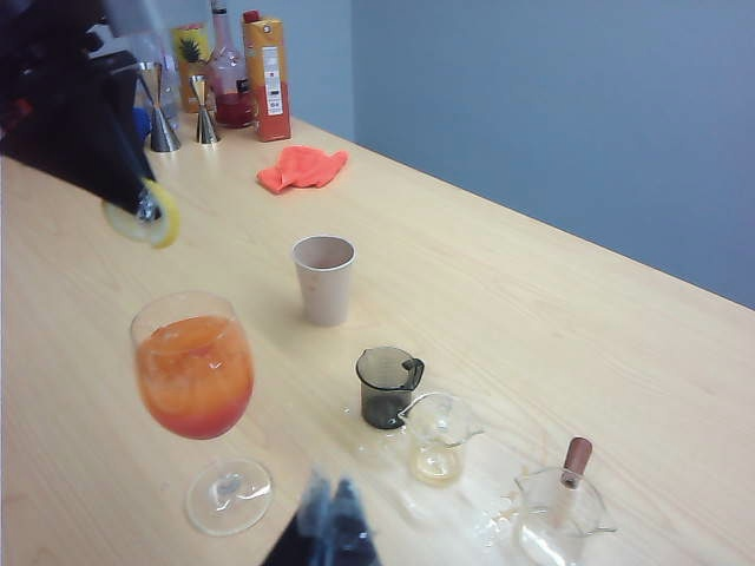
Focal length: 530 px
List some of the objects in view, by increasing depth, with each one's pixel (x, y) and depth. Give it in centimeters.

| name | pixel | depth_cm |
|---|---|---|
| wine glass | [194, 360] | 35.0 |
| clear glass pitcher | [559, 511] | 46.5 |
| clear glass pitcher | [439, 425] | 53.7 |
| black measuring cup | [388, 376] | 55.4 |
| white paper cup | [323, 262] | 66.8 |
| red cloth | [299, 165] | 98.7 |
| orange juice carton | [266, 61] | 106.0 |
| yellow pineapple juice carton | [190, 44] | 112.2 |
| metal jigger | [205, 131] | 113.4 |
| glass bottle | [229, 83] | 116.2 |

